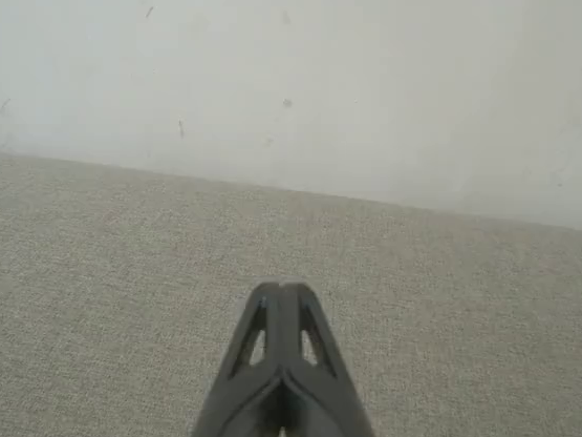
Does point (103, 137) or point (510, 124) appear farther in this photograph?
point (103, 137)

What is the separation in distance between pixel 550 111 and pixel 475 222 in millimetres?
166

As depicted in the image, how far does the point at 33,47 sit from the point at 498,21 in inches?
19.75

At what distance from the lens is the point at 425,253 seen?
1.331 ft

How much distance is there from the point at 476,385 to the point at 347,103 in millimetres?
353

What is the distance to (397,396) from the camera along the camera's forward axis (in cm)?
27.9

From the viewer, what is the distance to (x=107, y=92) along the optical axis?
23.72 inches

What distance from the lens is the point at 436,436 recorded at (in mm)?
262

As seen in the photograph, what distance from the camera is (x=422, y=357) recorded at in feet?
1.004

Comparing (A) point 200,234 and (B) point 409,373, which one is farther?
(A) point 200,234

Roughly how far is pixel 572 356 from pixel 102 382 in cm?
28.2

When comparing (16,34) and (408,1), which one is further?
(16,34)

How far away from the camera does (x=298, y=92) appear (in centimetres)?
56.8

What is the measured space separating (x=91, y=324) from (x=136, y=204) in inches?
5.98

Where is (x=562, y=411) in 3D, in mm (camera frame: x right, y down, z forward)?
(151, 107, 285)

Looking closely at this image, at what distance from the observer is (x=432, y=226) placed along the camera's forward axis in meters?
0.450

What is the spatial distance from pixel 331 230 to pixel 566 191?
0.318 meters

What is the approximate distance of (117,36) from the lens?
565 mm

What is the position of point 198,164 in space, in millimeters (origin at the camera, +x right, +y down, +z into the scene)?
(-113, -66, 632)

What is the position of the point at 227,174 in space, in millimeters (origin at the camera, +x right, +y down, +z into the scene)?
(-79, -53, 633)

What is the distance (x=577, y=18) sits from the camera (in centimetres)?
48.6

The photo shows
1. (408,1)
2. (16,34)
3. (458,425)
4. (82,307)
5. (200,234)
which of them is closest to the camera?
(458,425)

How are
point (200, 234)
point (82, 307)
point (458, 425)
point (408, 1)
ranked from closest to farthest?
point (458, 425) < point (82, 307) < point (200, 234) < point (408, 1)
